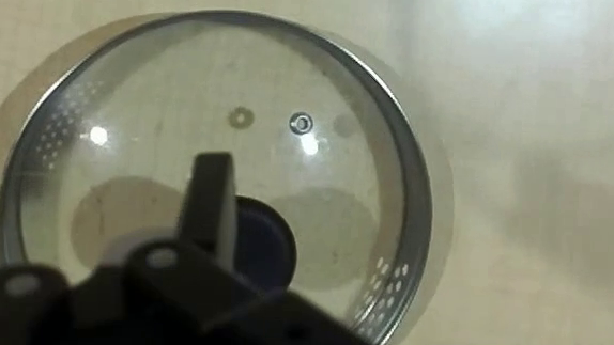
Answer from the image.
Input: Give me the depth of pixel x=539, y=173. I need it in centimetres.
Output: 44 centimetres
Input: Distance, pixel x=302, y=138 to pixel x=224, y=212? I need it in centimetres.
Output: 27 centimetres
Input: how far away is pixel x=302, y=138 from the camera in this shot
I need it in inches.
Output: 16 inches
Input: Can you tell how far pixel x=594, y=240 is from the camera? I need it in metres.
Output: 0.45 metres
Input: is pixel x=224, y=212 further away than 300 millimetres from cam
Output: no
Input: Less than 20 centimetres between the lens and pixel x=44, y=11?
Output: no
